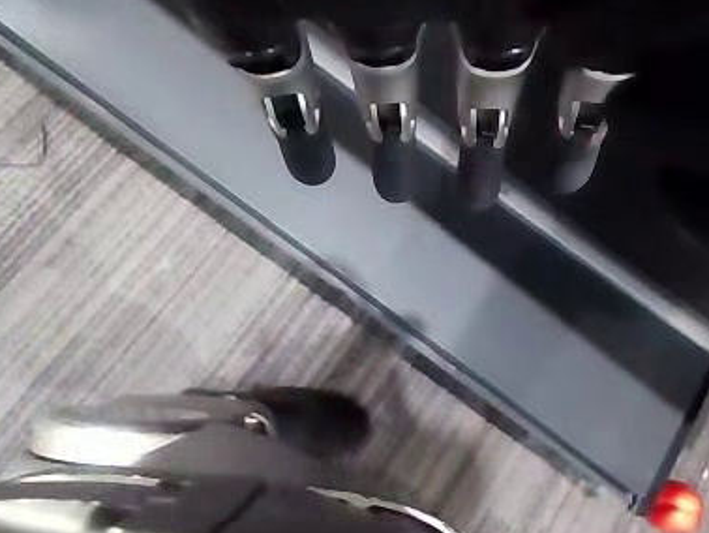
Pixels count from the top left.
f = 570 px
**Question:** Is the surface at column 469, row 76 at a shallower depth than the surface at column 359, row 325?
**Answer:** yes

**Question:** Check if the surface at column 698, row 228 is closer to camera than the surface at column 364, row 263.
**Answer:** yes

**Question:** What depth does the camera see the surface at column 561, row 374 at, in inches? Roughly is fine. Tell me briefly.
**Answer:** 19 inches, roughly.

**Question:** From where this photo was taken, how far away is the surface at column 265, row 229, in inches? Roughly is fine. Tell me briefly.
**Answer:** Approximately 19 inches.

